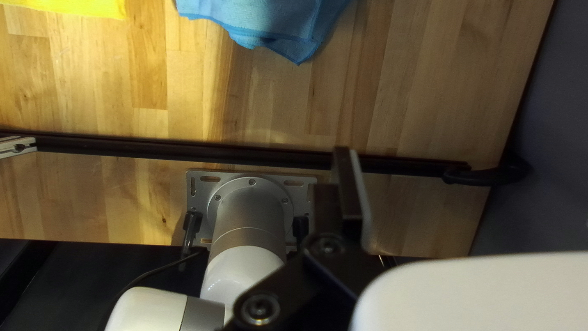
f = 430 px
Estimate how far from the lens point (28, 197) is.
The depth is 61 centimetres.
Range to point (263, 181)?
I'd say 61 centimetres.
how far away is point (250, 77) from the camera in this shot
The camera is 56 centimetres from point (250, 77).
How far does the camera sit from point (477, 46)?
The depth is 57 centimetres.
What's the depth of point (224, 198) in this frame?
The camera is 58 centimetres from point (224, 198).
